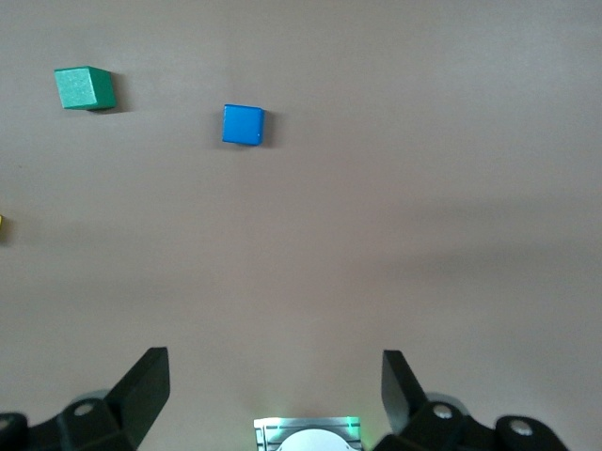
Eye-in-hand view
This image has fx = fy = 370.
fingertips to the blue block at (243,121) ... 38.6cm
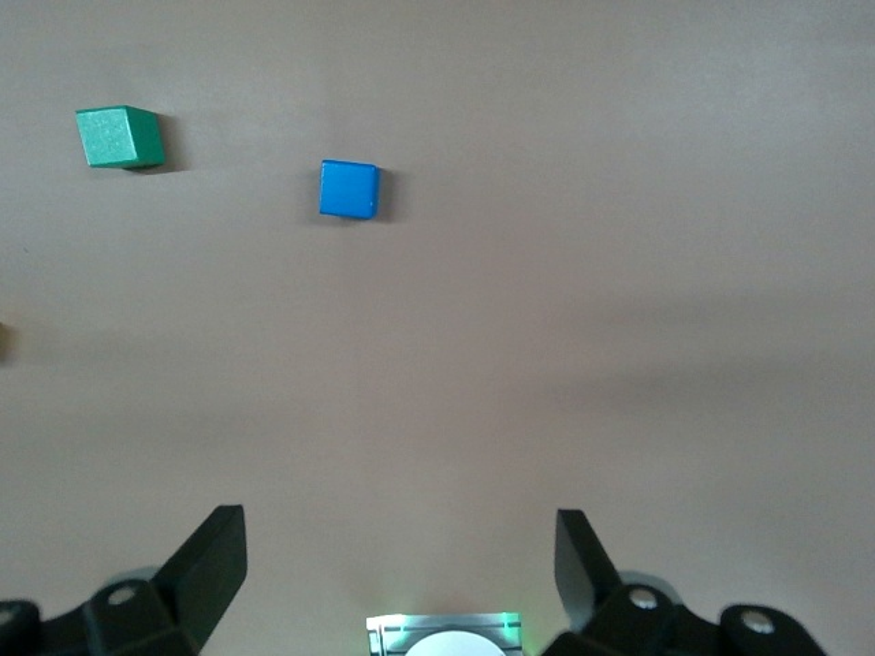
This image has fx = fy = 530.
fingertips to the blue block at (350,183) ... 38.6cm
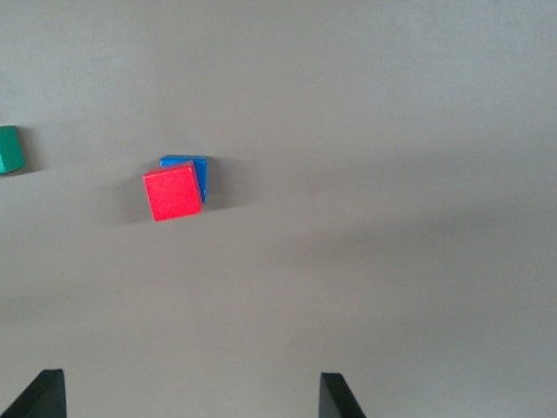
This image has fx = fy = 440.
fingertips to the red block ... 28.7cm
